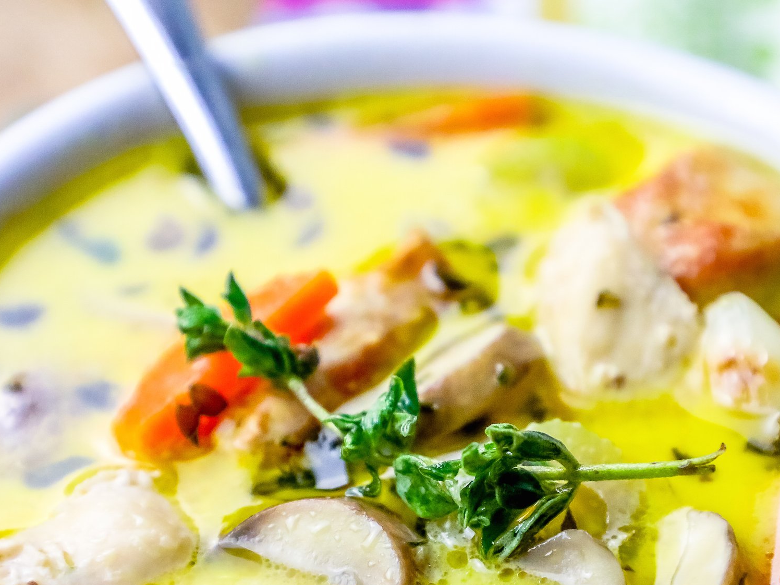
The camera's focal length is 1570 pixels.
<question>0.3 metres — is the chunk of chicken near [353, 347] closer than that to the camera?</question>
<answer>yep</answer>
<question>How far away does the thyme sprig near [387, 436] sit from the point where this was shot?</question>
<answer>0.172 metres</answer>
